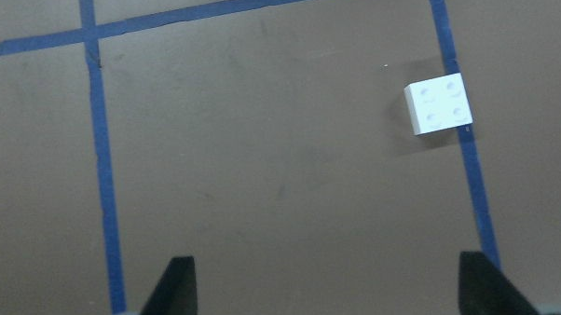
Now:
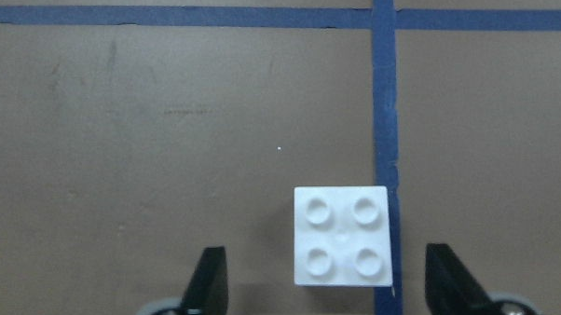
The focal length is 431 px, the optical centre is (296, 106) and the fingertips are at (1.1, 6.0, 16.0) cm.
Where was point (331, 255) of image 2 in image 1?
[439, 114]
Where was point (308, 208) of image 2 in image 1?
[420, 93]
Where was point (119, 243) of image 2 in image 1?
[307, 138]
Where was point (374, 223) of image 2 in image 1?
[458, 93]
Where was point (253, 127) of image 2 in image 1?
[367, 56]
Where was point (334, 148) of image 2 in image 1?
[418, 58]
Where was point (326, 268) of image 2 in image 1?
[438, 121]
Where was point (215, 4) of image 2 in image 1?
out of view
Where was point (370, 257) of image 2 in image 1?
[459, 111]
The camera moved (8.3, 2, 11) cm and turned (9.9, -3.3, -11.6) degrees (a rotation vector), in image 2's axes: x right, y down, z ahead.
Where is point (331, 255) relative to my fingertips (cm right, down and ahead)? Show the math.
Match in image 1: (439, 114)
Lens distortion: small
Corrected for the turn = (439, 114) rotated by (-9.9, 3.3, 11.6) degrees = (458, 223)
Shift in x = 458 - 331 = 127 px
Pixels from centre = 458 - 296 = 162 px
Depth = (focal length * move right - pixels from centre * move ahead) / shift = (431 * 8.3 - 162 * 11) / 127 = (3577.3 - 1782) / 127 = 1795.3 / 127 = 14.1 cm
Right of the camera = (x - centre x) * depth / focal length = (331 - 296) * 14.1 / 431 = 1.1 cm
Down from the camera = (y - centre y) * depth / focal length = (255 - 106) * 14.1 / 431 = 4.9 cm
Offset = (right, down, depth) - fingertips = (1.1, 4.9, 14.1) - (1.1, 6.0, 16.0) = (0.0, -1.1, -1.9) cm
If I closed now, would that point be between the fingertips? maybe
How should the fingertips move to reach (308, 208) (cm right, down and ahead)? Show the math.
Match in image 1: (420, 93)
Lens distortion: small
Corrected for the turn = (420, 93) rotated by (-9.9, 3.3, 11.6) degrees = (442, 197)
Shift in x = 442 - 308 = 134 px
Pixels from centre = 442 - 296 = 146 px
Depth = (focal length * move right - pixels from centre * move ahead) / shift = (431 * 8.3 - 146 * 11) / 134 = (3577.3 - 1606) / 134 = 1971.3 / 134 = 14.7 cm
Right of the camera = (x - centre x) * depth / focal length = (308 - 296) * 14.7 / 431 = 0.4 cm
Down from the camera = (y - centre y) * depth / focal length = (208 - 106) * 14.7 / 431 = 3.5 cm
Offset = (right, down, depth) - fingertips = (0.4, 3.5, 14.7) - (1.1, 6.0, 16.0) = (-0.7, -2.5, -1.3) cm
If I closed now, would that point be between the fingertips? no
